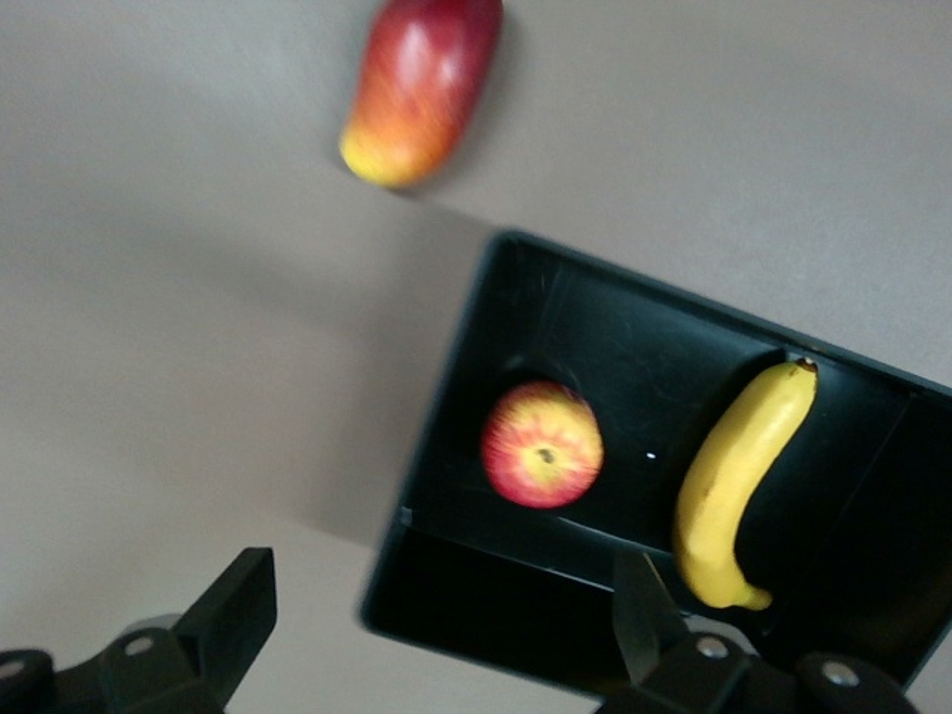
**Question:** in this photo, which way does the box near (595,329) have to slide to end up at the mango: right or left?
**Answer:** left

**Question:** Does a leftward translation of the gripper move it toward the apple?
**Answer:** no

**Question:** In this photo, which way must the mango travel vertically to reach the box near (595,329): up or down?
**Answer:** down

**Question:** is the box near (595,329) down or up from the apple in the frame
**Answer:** up

